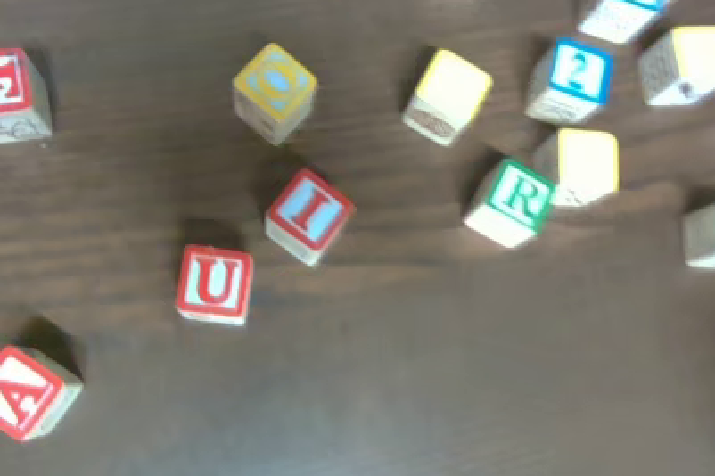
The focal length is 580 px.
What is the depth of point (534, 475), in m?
0.30
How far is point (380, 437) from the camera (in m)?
0.29
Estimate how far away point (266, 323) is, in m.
0.29
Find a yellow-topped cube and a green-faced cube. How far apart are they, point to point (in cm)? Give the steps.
Yellow-topped cube: pixel (453, 90), depth ≈ 28.3 cm
Green-faced cube: pixel (509, 213), depth ≈ 27.9 cm
Difference in the image plane ≈ 6.6 cm
Depth difference = 28.3 - 27.9 = 0.4 cm
Distance = √(difference in the image plane² + depth difference²) = √(6.6² + 0.4²) = 6.6 cm
